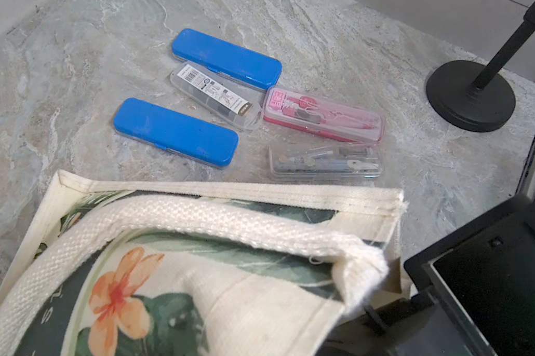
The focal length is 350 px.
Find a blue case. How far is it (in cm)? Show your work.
Pixel: (165, 128)
Endpoints: (116, 113), (234, 152)
Apparent size = sqrt((234 - 116)**2 + (152 - 113)**2) = 124 px
True size ~ 15.9 cm
Depth = focal length * true size / apparent size = 350 * 15.9 / 124 = 44.9 cm
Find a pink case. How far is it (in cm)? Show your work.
Pixel: (338, 122)
Endpoints: (264, 101), (382, 133)
Apparent size = sqrt((382 - 264)**2 + (133 - 101)**2) = 122 px
True size ~ 15.8 cm
Depth = focal length * true size / apparent size = 350 * 15.8 / 122 = 45.3 cm
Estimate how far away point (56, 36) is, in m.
0.52
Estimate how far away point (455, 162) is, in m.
0.45
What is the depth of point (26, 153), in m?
0.43
